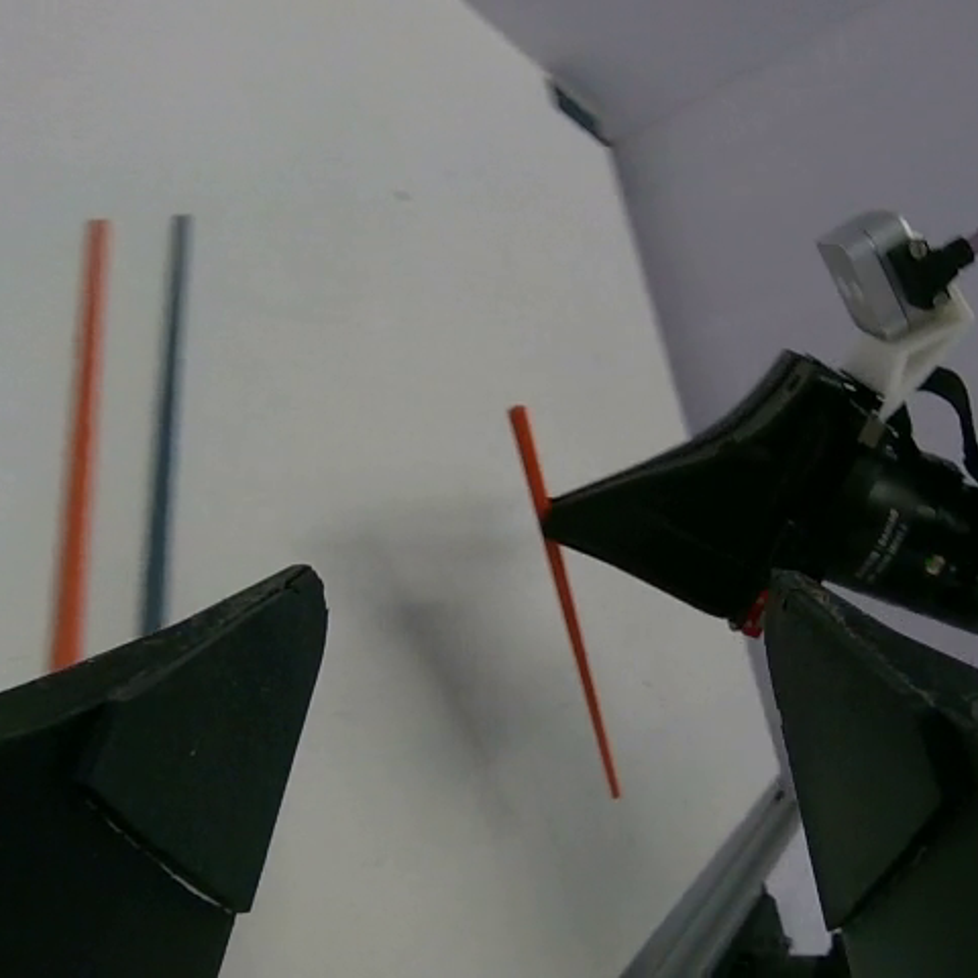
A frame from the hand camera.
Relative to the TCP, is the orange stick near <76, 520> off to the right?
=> no
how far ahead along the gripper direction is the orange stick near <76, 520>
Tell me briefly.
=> It's 0.079 m.
